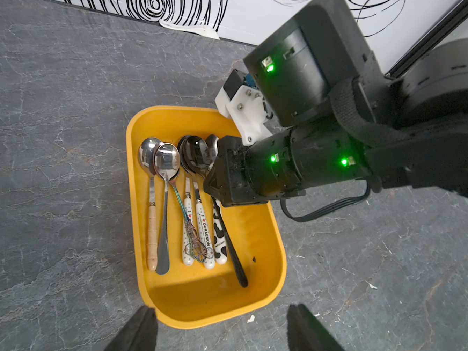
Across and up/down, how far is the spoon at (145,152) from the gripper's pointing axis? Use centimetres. left by 10.6 cm, then down by 2.6 cm
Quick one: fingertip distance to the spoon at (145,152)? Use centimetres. ~27.1 cm
